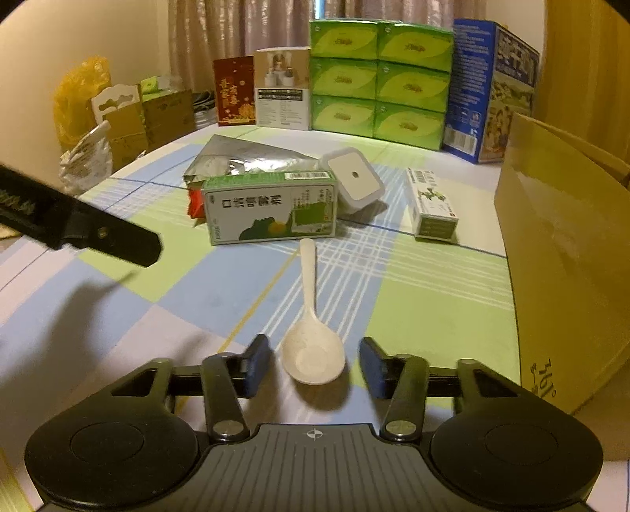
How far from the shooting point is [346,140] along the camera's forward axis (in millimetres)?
498

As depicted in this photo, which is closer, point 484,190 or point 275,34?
point 484,190

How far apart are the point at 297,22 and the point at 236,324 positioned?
1.55 meters

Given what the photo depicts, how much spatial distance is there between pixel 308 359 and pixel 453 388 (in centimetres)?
6.8

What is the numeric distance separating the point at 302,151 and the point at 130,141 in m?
0.94

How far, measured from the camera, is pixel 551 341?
116 mm

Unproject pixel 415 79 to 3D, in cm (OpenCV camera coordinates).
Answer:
(17.6, -33.3, 40.6)

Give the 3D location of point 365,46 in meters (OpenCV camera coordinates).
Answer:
(0.091, -0.393, 0.395)

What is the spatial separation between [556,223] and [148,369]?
21.8 cm

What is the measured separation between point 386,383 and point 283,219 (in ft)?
0.58

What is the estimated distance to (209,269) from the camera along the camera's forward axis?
8.74 inches

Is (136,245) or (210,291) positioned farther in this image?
(210,291)

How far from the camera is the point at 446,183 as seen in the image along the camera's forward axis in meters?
0.36

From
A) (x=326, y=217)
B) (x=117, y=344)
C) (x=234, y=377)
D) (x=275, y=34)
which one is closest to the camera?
(x=234, y=377)

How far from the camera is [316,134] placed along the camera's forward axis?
0.53 metres

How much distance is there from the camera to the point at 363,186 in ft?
0.90

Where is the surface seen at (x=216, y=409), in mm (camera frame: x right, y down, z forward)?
(-24, 33, 64)

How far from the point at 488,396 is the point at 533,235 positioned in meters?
0.17

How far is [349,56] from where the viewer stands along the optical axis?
0.42m

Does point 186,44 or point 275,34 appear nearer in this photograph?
point 275,34

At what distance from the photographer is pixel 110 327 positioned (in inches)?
6.70

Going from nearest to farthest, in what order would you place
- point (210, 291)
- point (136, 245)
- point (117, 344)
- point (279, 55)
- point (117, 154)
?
point (136, 245)
point (117, 344)
point (210, 291)
point (279, 55)
point (117, 154)

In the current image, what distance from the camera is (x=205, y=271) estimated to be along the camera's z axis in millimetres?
221
